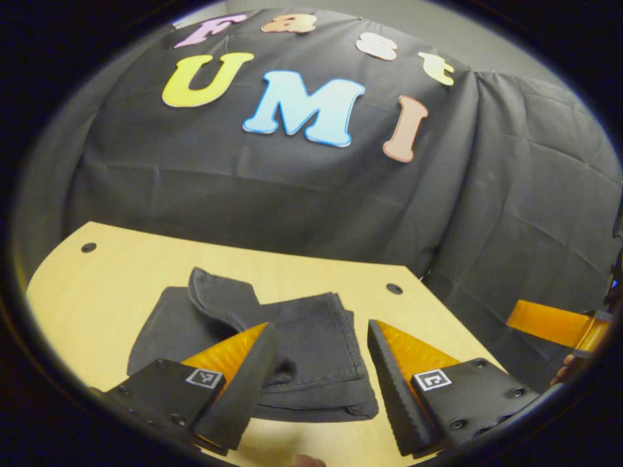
Query: Estimate how far the point at (372,82) lies from the point at (353,284) in the physical scene. A rough figure will do.
Result: 87 cm.
Query: How far away does the point at (252,347) sit from the point where this was shot? A rough figure will do.
Result: 10 cm.
Query: How far back from the lens is the point at (423,300)? A rough figure will do.
Result: 60 cm.
Query: Which is closest to the camera between the point at (431,257) and the point at (353,284)?
Result: The point at (353,284).
Query: how far is it the point at (372,315) to the point at (423,300)
A rough figure will do.
Result: 24 cm.
